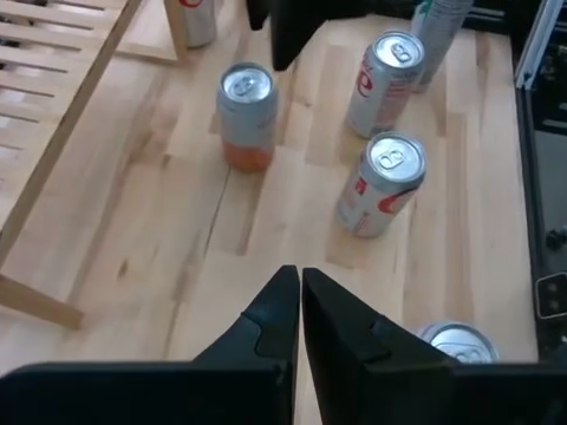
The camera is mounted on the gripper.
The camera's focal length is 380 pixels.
Width across the tall can at pixel (247, 92), please.
Answer: around 0.057 metres
Can you estimate how long the tall can at pixel (247, 92) is?
Answer: around 0.125 metres
From where this photo was taken, how far away is the silver can at pixel (436, 31)?
Answer: around 0.443 metres
